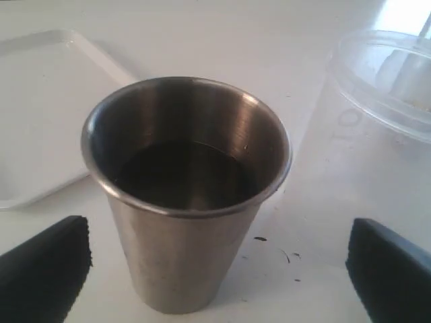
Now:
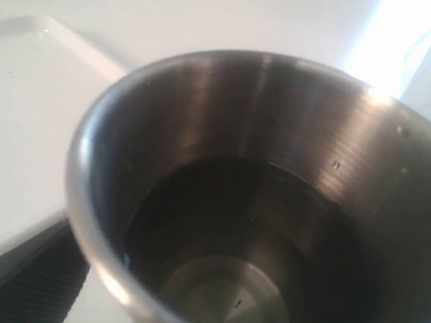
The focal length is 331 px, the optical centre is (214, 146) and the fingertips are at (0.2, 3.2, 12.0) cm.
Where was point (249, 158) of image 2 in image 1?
[187, 140]
